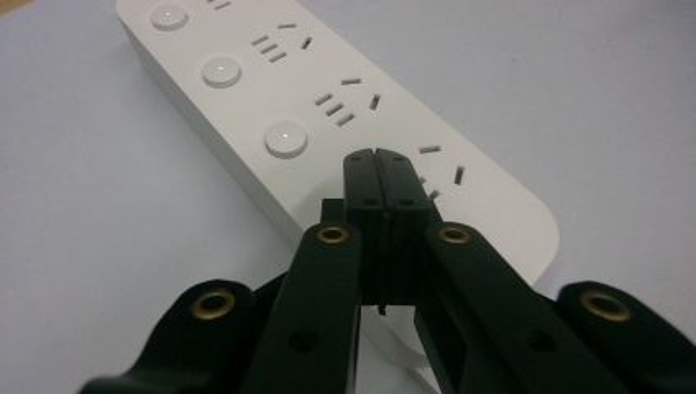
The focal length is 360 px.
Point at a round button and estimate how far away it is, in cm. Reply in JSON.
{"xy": [286, 135], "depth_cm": 12.6}
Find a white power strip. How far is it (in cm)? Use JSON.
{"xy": [288, 102], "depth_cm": 13.5}
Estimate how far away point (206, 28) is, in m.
0.153
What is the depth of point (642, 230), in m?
0.150
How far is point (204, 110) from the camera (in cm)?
13.2
